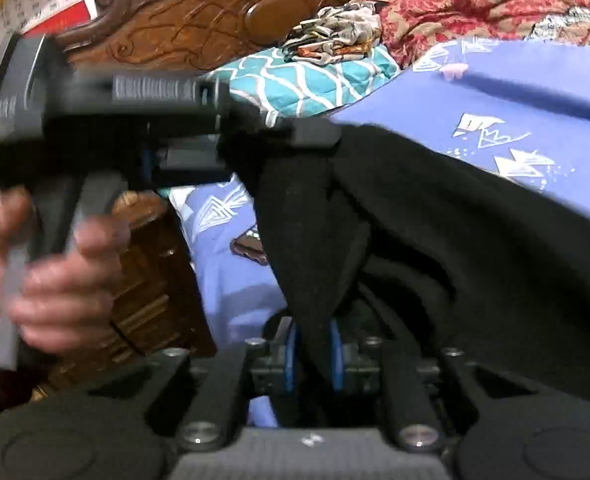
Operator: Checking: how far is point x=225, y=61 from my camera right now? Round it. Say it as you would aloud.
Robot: ninety-one centimetres
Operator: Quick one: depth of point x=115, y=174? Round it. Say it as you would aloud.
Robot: sixteen centimetres
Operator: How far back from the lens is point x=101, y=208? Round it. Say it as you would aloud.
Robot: fifteen centimetres
